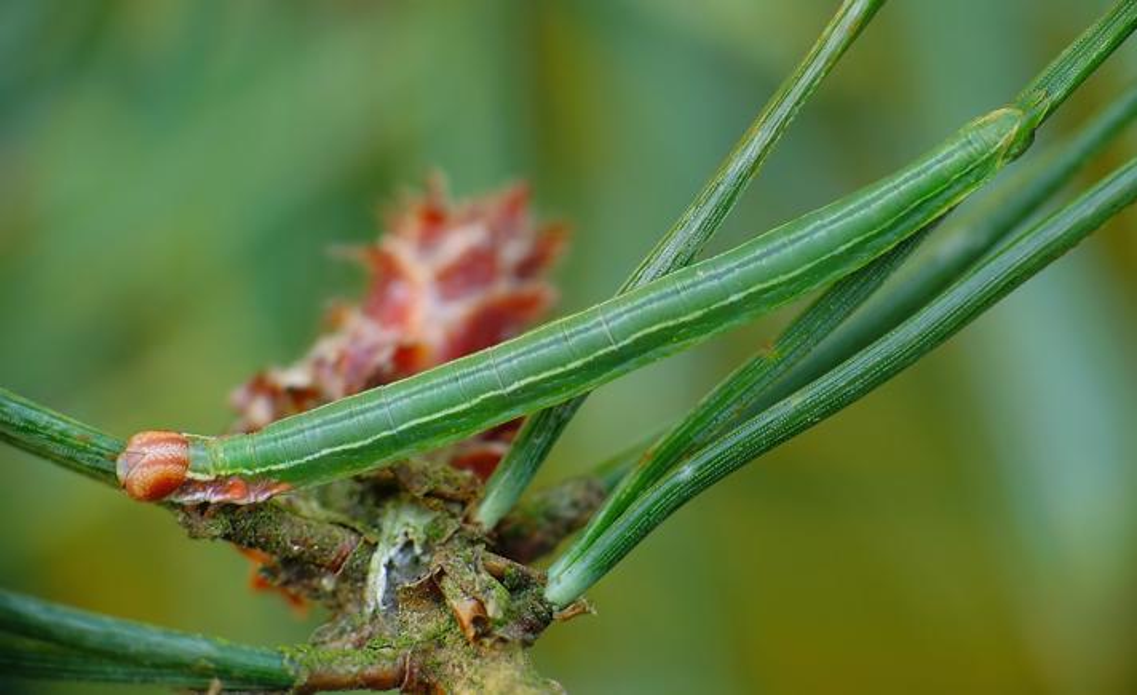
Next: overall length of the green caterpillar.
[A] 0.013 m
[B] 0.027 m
B
